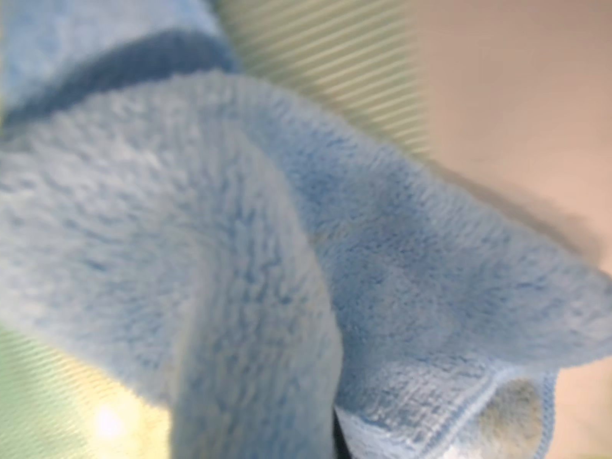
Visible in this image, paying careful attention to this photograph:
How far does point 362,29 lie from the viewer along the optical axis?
2.79 inches

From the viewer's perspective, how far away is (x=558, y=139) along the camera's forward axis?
8.0cm

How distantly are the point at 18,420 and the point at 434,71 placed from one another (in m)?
0.191

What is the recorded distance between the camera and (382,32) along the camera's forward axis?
71mm

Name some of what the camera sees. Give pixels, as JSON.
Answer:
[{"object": "cloth", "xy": [206, 238]}]

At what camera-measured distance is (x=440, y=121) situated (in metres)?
0.079

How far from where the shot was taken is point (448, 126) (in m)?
0.079

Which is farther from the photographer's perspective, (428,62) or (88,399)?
(88,399)

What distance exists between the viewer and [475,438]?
112 mm

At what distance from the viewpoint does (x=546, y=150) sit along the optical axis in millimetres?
81

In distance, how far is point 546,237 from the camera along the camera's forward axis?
88mm

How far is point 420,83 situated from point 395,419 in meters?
0.101

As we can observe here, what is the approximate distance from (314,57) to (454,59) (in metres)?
0.039

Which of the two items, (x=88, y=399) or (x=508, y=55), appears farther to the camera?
(x=88, y=399)

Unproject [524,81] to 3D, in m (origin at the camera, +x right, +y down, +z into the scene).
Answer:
(0.061, -0.039, 0.076)

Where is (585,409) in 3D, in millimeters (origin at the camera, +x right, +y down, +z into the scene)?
(116, 70, 112)

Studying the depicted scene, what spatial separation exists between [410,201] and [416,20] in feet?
0.152
